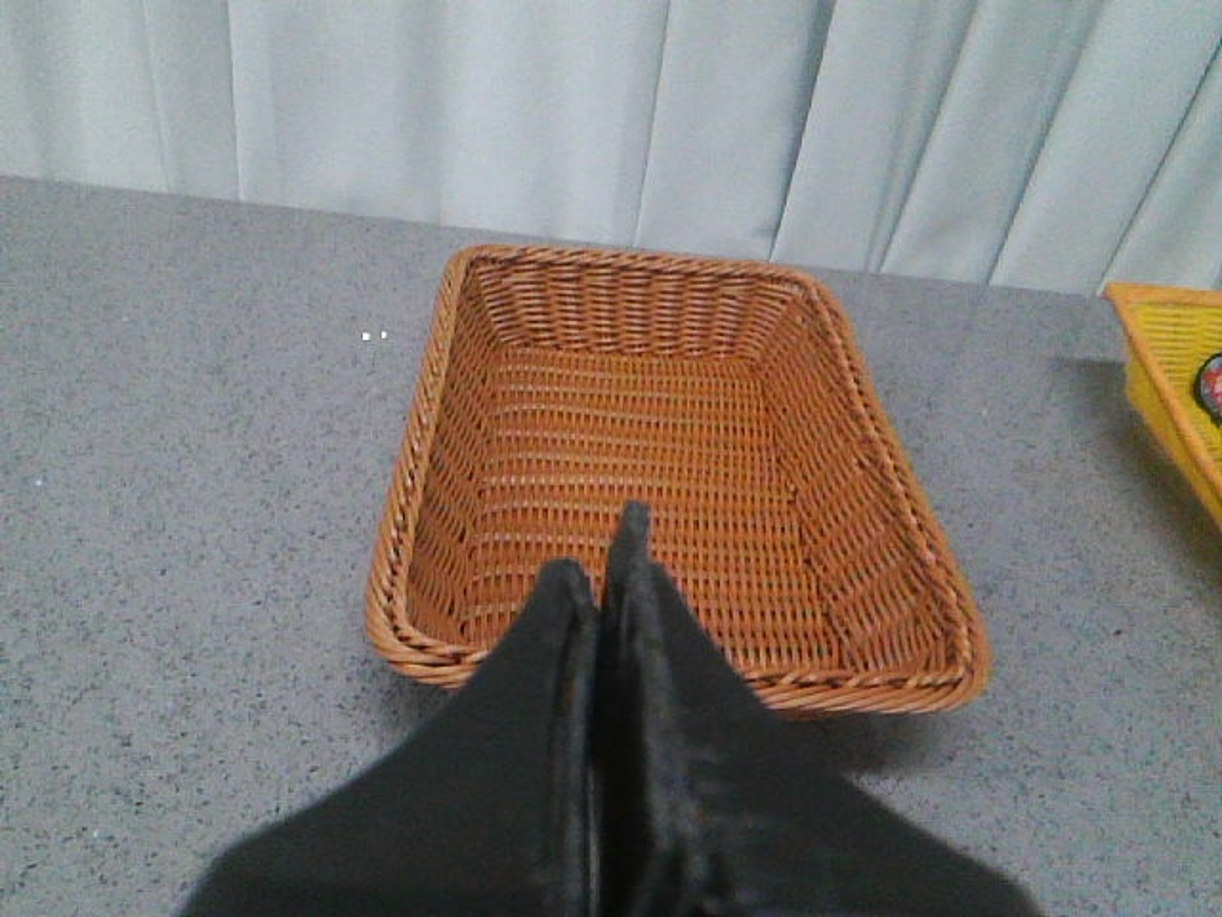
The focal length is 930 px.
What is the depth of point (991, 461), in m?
0.586
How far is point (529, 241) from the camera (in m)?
0.754
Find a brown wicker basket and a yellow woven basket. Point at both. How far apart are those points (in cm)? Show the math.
Brown wicker basket: at (596, 381), depth ≈ 58.7 cm
Yellow woven basket: at (1173, 325), depth ≈ 63.9 cm
Gap in the image plane ≈ 39.2 cm
Depth gap = 63.9 - 58.7 = 5.2 cm
Straight-line distance = sqrt(gap in the image plane^2 + depth gap^2) = sqrt(39.2^2 + 5.2^2) = 39.5 cm
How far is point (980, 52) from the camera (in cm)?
67.9
